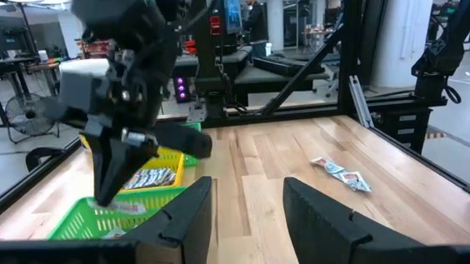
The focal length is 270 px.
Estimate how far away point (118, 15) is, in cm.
21.5
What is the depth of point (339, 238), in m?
0.064
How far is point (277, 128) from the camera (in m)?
0.756
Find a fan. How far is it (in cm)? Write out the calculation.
Position in the image: (30, 122)
Endpoints: (17, 96), (37, 135)
Span in pixels = √((37 - 17)² + (135 - 96)²) = 44 px
Actual span ≈ 52.4 cm
Distance = focal length × actual span / span in pixels = 270 × 52.4 / 44 = 321.5 cm
